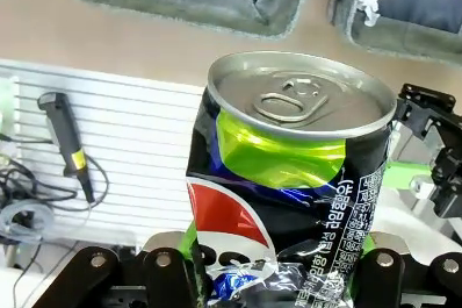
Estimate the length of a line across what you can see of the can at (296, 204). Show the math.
True size ≈ 4.9 cm
Edge pixels: (188, 186), (371, 217)
Apparent size = √((371 − 188)² + (217 − 186)²) = 186 px
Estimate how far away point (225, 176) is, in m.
0.10
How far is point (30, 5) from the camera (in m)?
0.52
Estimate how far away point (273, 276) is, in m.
0.11
